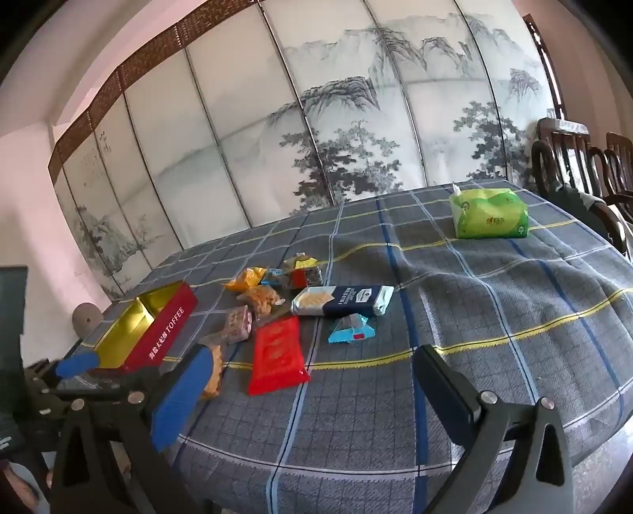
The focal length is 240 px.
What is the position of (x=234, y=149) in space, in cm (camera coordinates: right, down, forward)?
(-39.4, -63.7, 108.4)

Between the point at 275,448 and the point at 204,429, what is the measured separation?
0.079 m

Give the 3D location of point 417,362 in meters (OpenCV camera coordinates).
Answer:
(0.046, 0.039, 0.094)

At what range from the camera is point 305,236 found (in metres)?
0.556

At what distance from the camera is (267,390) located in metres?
0.215

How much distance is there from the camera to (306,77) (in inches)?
32.77

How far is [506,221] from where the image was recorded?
27.7cm

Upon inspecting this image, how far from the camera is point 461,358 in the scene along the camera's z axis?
174 millimetres

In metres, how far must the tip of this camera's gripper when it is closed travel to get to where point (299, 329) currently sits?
0.159

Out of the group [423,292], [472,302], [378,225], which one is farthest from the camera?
[378,225]

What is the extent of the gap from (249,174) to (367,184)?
1.959 ft

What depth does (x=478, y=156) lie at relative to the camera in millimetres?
904

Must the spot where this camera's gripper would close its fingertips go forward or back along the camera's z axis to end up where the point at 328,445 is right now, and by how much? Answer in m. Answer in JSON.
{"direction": "forward", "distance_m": 0.023}

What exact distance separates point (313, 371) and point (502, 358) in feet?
0.595

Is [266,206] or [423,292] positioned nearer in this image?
[423,292]

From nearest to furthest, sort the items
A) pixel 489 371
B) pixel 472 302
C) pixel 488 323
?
pixel 489 371 → pixel 488 323 → pixel 472 302

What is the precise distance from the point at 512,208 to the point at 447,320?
0.233 metres

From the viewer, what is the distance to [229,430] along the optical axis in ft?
0.594

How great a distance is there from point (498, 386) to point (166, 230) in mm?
1676

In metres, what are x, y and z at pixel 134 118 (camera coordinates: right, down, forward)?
(-1.080, -0.949, 0.949)

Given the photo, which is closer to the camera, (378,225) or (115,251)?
(378,225)

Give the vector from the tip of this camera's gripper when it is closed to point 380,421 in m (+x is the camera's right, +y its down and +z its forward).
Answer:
(0.052, 0.077, 0.027)

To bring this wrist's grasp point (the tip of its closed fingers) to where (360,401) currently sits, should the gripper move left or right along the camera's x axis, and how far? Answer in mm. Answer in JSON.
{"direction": "right", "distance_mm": 39}

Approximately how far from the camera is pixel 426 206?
0.499 m

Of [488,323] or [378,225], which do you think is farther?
[378,225]

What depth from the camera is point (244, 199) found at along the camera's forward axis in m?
1.238

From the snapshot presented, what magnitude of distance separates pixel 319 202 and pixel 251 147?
0.449m
